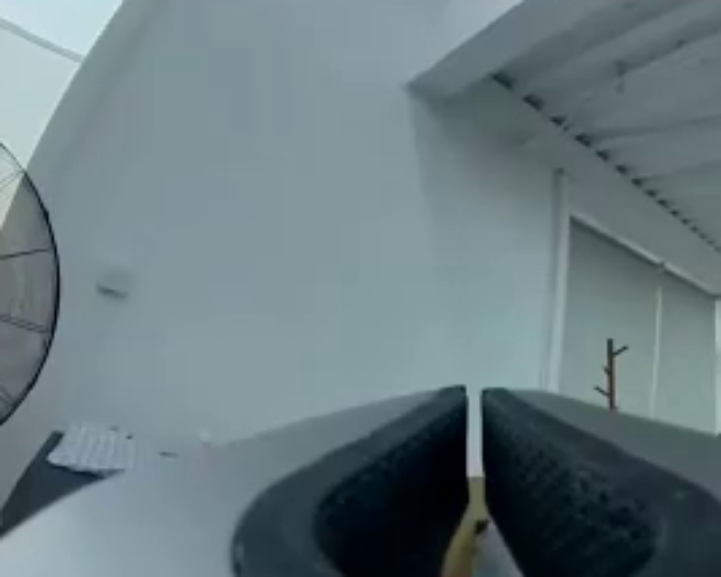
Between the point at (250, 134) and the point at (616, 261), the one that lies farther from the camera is the point at (616, 261).
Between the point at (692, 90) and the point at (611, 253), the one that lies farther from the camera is the point at (611, 253).
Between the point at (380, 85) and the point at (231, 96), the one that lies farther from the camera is the point at (380, 85).
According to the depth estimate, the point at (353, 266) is 5.5 feet from the camera.
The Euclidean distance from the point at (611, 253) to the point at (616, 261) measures 0.3 feet.
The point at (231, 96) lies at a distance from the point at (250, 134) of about 0.5 feet.
